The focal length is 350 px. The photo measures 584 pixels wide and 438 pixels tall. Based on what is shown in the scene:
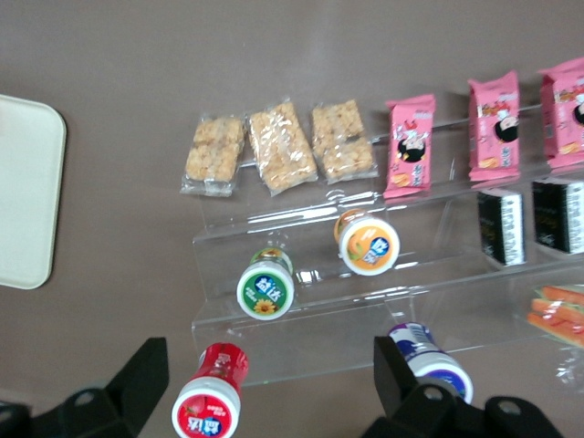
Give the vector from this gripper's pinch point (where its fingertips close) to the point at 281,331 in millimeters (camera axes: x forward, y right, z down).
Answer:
(364, -12, 113)

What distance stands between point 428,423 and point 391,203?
14.82 inches

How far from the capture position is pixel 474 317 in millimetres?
515

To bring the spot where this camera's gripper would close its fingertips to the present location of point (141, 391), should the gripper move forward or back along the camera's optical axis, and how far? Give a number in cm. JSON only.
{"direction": "back", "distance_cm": 3.8}

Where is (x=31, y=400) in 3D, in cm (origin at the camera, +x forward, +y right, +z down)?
(54.1, -41.0, 28.0)

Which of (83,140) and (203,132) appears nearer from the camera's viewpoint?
(203,132)

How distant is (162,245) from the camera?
50.5 cm

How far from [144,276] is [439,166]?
0.449m

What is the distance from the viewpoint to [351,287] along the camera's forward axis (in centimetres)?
51.0

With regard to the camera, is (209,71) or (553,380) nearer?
(209,71)

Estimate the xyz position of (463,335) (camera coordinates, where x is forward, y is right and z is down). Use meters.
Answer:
(0.520, 0.249, 0.173)

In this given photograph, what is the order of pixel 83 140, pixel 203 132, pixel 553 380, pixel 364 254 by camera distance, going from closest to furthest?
pixel 364 254
pixel 203 132
pixel 83 140
pixel 553 380

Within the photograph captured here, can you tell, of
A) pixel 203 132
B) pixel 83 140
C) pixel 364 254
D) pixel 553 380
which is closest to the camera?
pixel 364 254

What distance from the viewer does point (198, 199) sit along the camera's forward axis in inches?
19.50

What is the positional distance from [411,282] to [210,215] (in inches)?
11.97

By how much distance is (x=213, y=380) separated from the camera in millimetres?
299

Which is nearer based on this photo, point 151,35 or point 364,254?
point 364,254

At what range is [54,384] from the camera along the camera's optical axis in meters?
0.537

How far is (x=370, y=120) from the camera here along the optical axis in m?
0.478

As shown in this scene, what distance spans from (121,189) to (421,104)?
413 millimetres

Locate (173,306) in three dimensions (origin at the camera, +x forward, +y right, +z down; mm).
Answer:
(518, -180, 128)

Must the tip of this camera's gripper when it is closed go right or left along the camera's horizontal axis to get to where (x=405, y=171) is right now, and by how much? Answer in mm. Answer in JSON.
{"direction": "right", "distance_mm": 141}

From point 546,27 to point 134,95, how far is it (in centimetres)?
55.5

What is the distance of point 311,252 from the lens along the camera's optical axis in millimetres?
503

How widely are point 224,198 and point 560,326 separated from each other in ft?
1.343

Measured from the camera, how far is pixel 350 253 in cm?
33.1

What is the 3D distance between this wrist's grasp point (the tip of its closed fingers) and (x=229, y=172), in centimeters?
31.0
